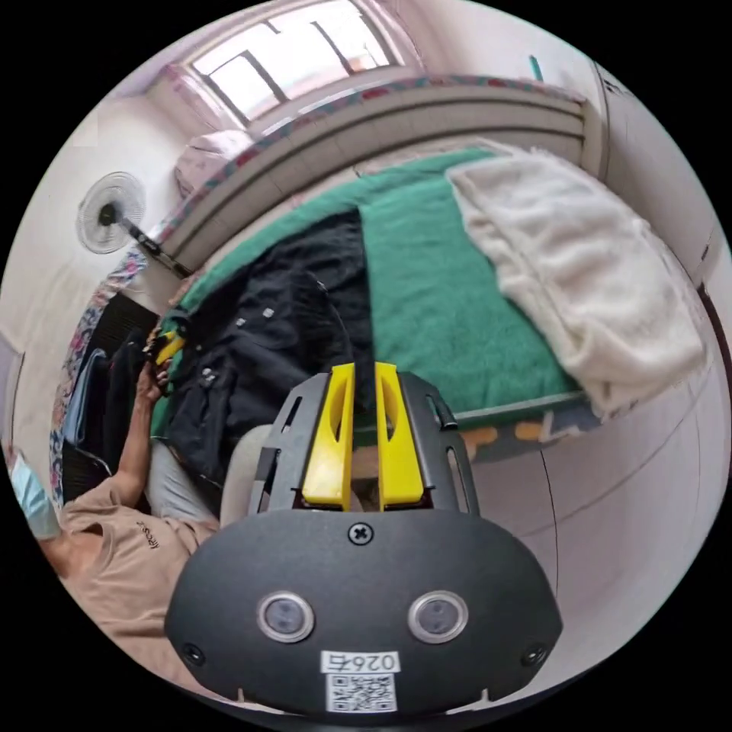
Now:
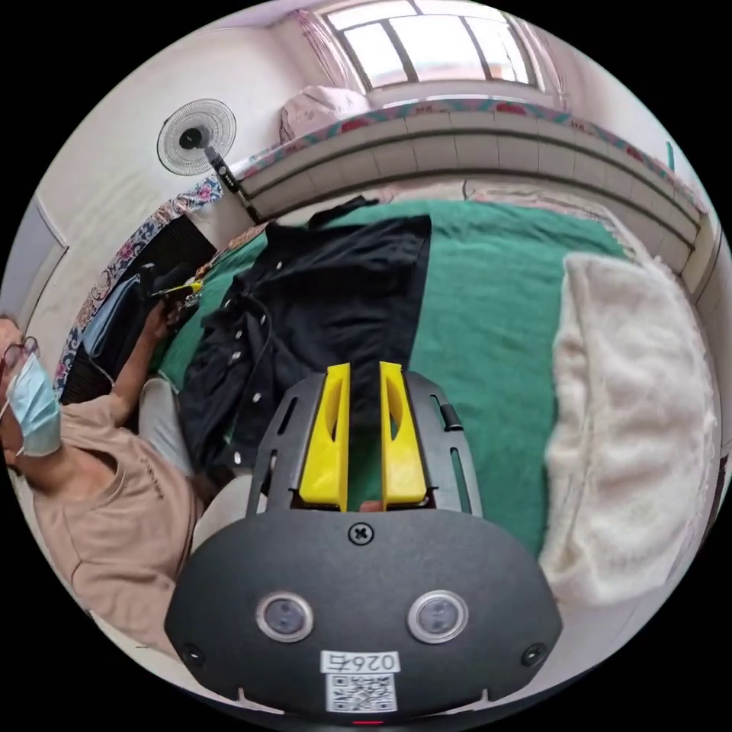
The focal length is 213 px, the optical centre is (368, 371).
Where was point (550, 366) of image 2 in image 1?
[469, 240]
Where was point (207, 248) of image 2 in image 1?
[149, 316]
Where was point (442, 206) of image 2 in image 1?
[343, 189]
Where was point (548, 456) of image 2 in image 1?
[503, 288]
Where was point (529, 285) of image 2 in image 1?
[430, 206]
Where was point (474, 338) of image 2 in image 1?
[403, 251]
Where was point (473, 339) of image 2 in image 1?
[403, 252]
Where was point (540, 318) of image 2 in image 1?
[447, 220]
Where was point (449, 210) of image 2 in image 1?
[350, 189]
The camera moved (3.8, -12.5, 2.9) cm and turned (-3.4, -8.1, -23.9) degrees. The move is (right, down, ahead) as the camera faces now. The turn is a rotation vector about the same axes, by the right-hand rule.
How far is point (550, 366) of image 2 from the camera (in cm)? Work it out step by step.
Match in image 1: (469, 240)
Lens distortion: too large to triangulate
Estimated depth ≈ 21.7 cm
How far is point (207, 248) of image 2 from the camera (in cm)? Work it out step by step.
Match in image 1: (149, 316)
Lens distortion: too large to triangulate
Estimated depth ≈ 102.3 cm
